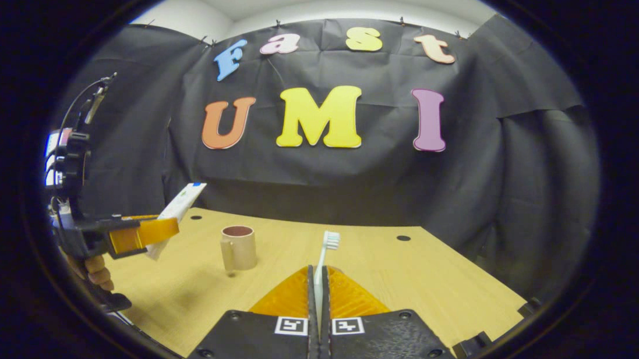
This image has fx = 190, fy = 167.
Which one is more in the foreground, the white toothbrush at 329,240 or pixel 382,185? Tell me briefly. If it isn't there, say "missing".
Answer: That's the white toothbrush at 329,240.
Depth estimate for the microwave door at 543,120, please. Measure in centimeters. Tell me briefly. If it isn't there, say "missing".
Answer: missing
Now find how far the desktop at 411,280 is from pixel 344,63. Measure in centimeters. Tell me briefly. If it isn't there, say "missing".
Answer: Best guess: 101.3 centimetres.
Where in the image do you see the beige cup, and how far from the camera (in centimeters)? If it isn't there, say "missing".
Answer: 238,247, 37.1 centimetres
